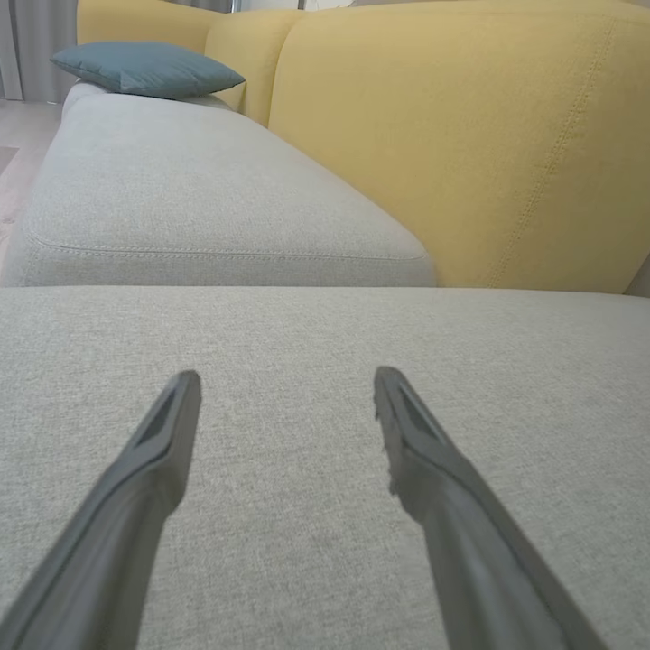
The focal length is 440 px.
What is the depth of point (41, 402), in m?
0.21
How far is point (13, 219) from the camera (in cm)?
127.3
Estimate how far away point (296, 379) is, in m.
0.25
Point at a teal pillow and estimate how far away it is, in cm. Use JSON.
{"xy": [150, 69], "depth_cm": 134.6}
